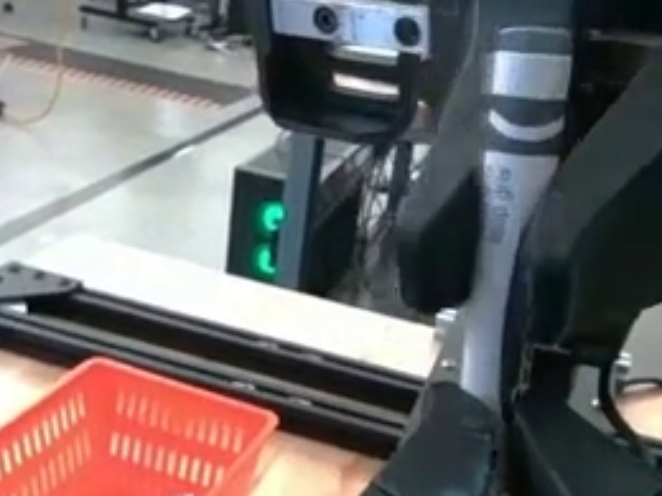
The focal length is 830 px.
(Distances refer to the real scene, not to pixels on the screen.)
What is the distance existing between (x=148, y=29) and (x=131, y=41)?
0.244 metres

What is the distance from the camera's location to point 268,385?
0.533 meters

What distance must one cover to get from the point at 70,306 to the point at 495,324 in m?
0.544

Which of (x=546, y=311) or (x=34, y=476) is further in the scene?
(x=34, y=476)

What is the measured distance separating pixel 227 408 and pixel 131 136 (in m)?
3.606

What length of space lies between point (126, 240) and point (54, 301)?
2.307 m

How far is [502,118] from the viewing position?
10.0 cm

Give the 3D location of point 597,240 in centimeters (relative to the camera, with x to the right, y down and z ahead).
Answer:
(3.1, -0.1, 9.3)

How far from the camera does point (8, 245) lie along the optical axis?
8.944ft

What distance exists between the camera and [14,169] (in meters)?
3.349

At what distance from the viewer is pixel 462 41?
0.480 feet

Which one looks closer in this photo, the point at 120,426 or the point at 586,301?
the point at 586,301

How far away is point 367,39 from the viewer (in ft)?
0.586

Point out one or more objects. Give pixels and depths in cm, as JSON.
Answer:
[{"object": "orange basket", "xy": [75, 494], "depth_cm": 44.4}, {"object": "grey crayon", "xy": [523, 151], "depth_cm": 9.7}]

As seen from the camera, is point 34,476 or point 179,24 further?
point 179,24

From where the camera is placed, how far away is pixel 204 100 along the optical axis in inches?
180.32

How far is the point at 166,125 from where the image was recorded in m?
4.074

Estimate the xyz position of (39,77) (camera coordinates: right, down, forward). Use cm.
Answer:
(-151.3, -89.0, 456.0)
